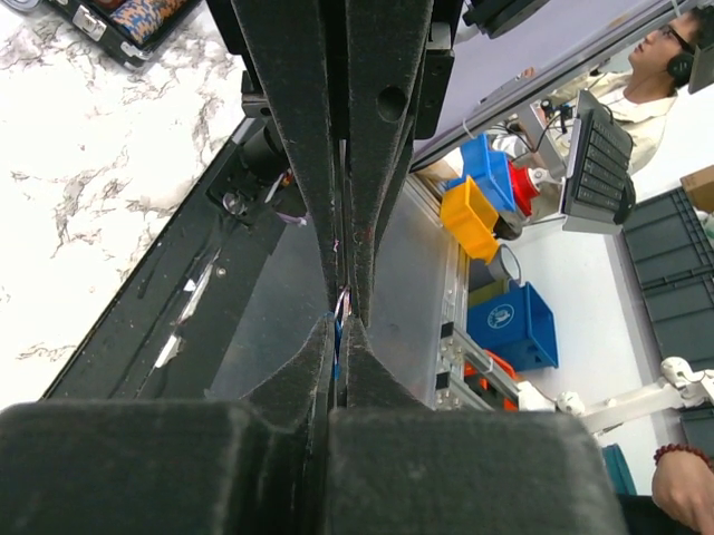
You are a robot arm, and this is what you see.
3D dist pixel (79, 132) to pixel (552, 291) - 103.8 inches
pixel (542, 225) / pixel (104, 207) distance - 116.1 inches
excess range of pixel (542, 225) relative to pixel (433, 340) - 84.4 inches
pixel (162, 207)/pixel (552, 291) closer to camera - Pixel (162, 207)
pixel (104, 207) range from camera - 17.2 inches
